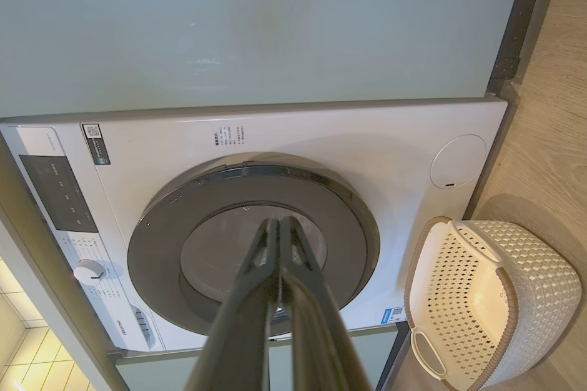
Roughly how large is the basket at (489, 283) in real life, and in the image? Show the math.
Actual size ~ 32.4 cm
Edges: (426, 370), (529, 231)
Apparent size = sqrt((529 - 426)**2 + (370 - 231)**2) = 173 px
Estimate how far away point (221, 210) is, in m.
0.530
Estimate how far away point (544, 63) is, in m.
0.490
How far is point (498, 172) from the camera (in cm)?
59.5
